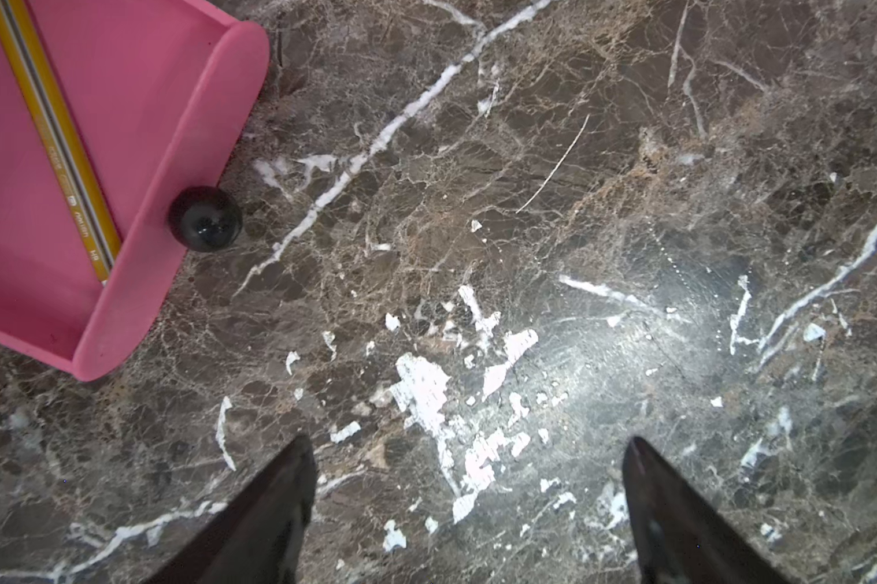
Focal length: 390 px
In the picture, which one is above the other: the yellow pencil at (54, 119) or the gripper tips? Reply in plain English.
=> In the picture, the yellow pencil at (54, 119) is above the gripper tips.
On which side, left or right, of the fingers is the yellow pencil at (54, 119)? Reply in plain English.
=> The lateral correction needed for the yellow pencil at (54, 119) is to the left.
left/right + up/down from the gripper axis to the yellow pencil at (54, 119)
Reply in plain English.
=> The alignment correction needed for the yellow pencil at (54, 119) in the end effector's frame is 20.3 cm to the left and 5.1 cm up.
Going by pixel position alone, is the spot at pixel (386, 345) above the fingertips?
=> Yes.
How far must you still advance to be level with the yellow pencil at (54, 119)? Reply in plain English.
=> The forward offset of the yellow pencil at (54, 119) from the gripper's fingertips along the approach axis is 13.3 cm.
